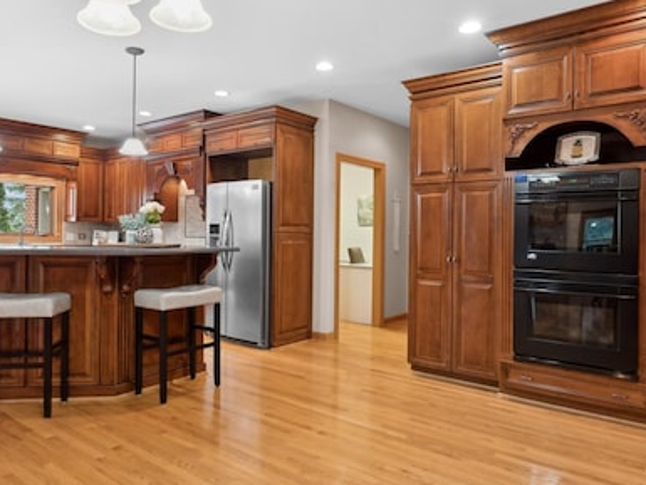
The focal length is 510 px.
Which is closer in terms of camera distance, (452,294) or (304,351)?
(452,294)

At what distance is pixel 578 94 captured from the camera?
10.7 feet

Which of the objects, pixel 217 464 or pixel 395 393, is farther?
pixel 395 393

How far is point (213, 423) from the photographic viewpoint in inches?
121

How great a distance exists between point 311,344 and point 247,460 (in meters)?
2.72

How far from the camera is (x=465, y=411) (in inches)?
133

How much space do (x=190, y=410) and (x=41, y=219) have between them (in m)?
4.92

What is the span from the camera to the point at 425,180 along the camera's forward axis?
4079mm

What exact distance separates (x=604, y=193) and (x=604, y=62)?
816 mm

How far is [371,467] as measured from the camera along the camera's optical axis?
8.39 feet

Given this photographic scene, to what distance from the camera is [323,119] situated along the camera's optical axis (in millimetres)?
5438

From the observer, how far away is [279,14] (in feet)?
10.8

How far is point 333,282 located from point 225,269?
3.86ft

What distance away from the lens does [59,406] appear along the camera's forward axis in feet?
10.8

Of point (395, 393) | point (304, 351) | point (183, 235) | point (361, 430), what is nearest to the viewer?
point (361, 430)

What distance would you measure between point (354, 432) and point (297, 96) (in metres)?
3.53

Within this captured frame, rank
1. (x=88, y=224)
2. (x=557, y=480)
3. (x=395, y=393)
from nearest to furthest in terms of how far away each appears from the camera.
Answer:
(x=557, y=480)
(x=395, y=393)
(x=88, y=224)

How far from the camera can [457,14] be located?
3.27m

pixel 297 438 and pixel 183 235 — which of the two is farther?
pixel 183 235

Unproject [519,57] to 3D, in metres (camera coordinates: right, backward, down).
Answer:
(1.35, -3.48, -1.28)

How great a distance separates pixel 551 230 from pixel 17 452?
133 inches

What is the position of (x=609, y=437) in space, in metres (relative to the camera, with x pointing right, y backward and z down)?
(1.64, -3.03, 1.11)

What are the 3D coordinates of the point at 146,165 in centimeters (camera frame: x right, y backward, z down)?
(-230, -651, -101)
